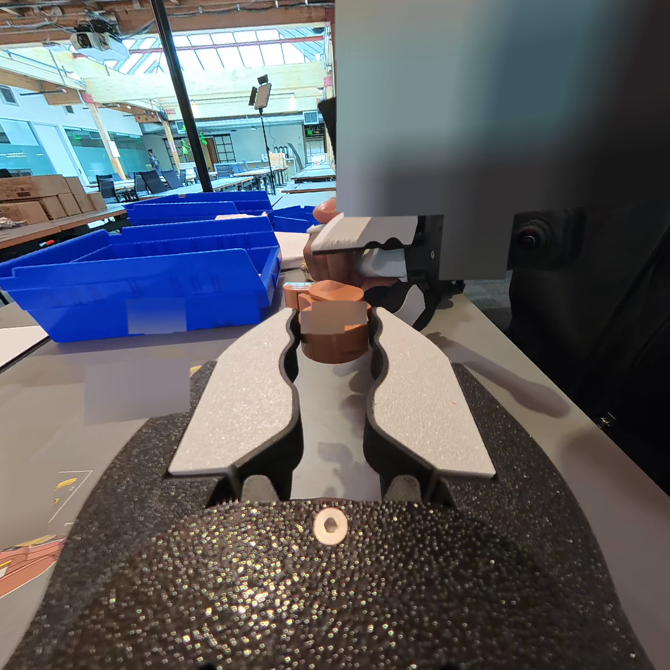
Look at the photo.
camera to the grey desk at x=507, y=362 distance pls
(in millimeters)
approximately 278 mm
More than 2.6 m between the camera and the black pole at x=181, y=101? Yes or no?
no
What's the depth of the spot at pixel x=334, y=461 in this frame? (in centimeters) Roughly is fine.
approximately 20 cm
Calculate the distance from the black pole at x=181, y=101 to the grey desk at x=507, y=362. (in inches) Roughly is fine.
approximately 64 in
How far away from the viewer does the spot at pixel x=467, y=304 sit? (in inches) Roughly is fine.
approximately 15 in
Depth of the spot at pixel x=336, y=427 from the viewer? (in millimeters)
approximately 224 mm
